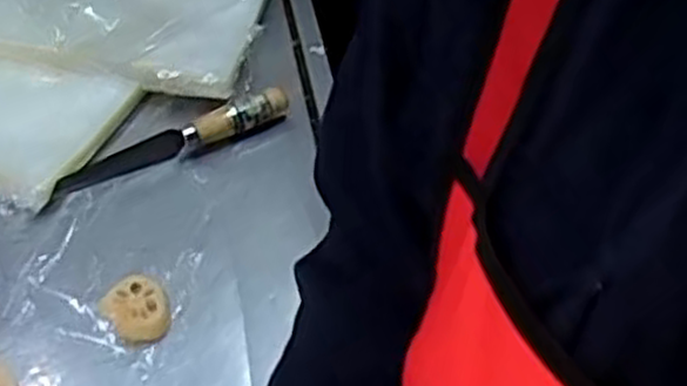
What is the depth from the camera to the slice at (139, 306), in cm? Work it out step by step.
Edges: (100, 308), (170, 308)
True size across the line of sight: about 4.9 cm
Size in the image = 170 - 100 = 70 px
Focal length: about 850 px
Depth = focal length * true size / size in the image = 850 * 4.9 / 70 = 59.5 cm
